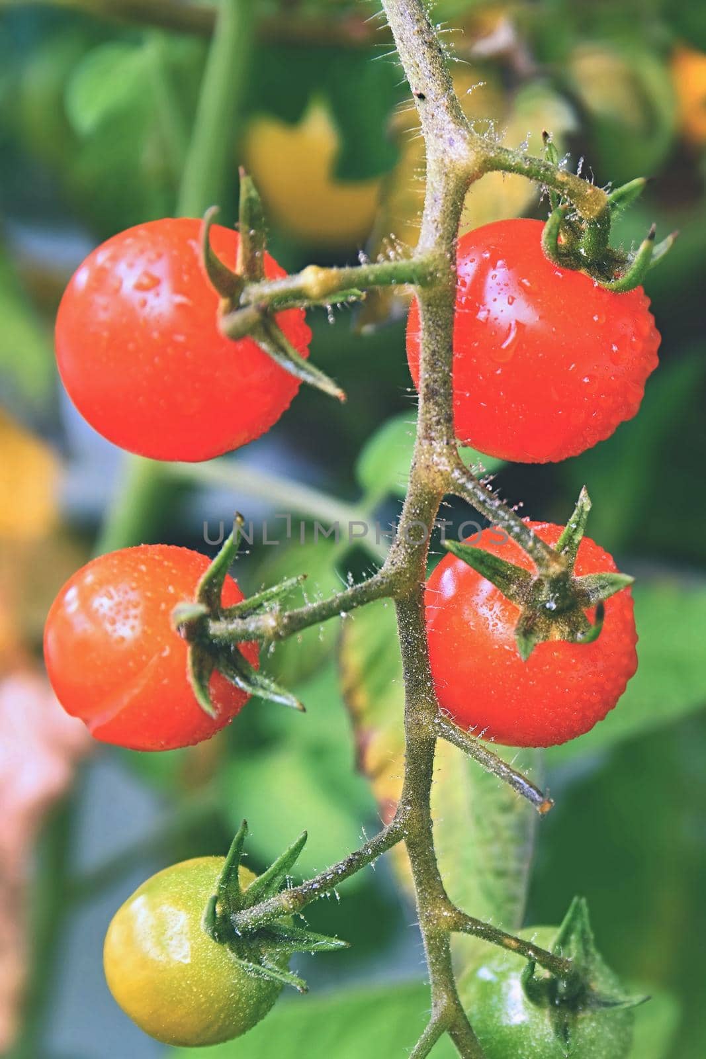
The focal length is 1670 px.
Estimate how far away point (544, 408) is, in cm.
17.5
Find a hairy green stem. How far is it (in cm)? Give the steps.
Position in the image: (340, 280)
Edges: (243, 298), (441, 264)
Size in pixels = sqrt((441 - 243)^2 + (298 - 264)^2) = 201 px
Actual size ≈ 1.9 cm
Distance = focal length * actual size / size in pixels = 1670 * 1.9 / 201 = 15.8 cm
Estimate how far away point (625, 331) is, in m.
0.177
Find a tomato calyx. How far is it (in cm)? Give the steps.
Position in the image: (253, 275)
Edges: (215, 206), (338, 400)
Size in pixels = sqrt((338 - 215)^2 + (400 - 206)^2) = 230 px
Actual size ≈ 2.2 cm
Distance = focal length * actual size / size in pixels = 1670 * 2.2 / 230 = 16.0 cm
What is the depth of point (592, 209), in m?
0.167
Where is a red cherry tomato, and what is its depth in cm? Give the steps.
Position in the image: (540, 349)
Edges: (468, 233), (595, 443)
Size in pixels = sqrt((595 - 468)^2 + (443 - 233)^2) = 245 px
Actual size ≈ 2.6 cm
Distance = focal length * actual size / size in pixels = 1670 * 2.6 / 245 = 17.7 cm
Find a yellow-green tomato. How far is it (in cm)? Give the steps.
Position in the image: (182, 961)
Edges: (150, 878), (214, 1043)
Size in pixels = sqrt((214 - 150)^2 + (1043 - 878)^2) = 177 px
Actual size ≈ 1.9 cm
Distance = focal length * actual size / size in pixels = 1670 * 1.9 / 177 = 17.9 cm
